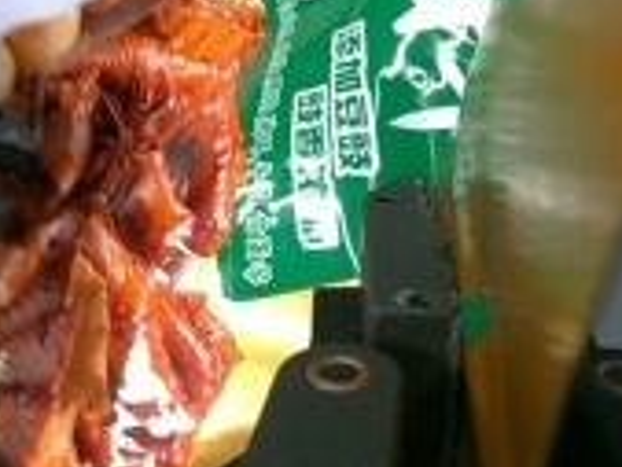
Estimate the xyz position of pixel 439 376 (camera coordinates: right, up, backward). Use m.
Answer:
(0.013, -0.014, -0.079)

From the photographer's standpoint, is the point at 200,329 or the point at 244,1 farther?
the point at 244,1

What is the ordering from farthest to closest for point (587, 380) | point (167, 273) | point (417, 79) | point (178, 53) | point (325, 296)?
1. point (178, 53)
2. point (167, 273)
3. point (417, 79)
4. point (325, 296)
5. point (587, 380)

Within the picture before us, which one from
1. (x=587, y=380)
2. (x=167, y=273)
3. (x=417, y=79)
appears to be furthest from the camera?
(x=167, y=273)

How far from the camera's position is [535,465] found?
0.07 metres

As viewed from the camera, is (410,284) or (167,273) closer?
(410,284)

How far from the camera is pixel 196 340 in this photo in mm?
135

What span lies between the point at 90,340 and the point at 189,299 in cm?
2.1

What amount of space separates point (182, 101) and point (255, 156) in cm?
2.5

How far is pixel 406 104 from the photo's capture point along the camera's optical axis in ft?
0.39

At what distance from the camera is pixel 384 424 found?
6.6 cm

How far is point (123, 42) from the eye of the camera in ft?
0.60

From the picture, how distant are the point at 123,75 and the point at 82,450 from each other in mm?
80

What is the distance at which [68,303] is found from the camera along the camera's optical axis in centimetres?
15.5

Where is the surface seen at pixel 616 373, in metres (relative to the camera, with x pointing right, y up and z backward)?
(0.027, -0.012, -0.071)

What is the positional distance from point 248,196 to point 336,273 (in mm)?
34

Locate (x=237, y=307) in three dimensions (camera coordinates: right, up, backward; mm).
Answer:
(-11, -11, -122)

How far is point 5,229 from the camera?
6.94 inches

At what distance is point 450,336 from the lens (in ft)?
0.26

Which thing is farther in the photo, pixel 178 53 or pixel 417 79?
pixel 178 53

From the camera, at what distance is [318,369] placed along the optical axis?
2.93 inches

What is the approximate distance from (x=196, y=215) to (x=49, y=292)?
0.04 m

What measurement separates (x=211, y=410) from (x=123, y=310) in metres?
0.04
